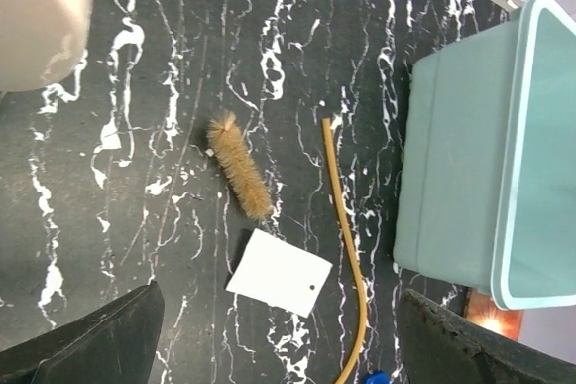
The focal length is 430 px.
1. Locate the brush and estimate the distance from the camera (centimeters).
x=239, y=180, 35 centimetres
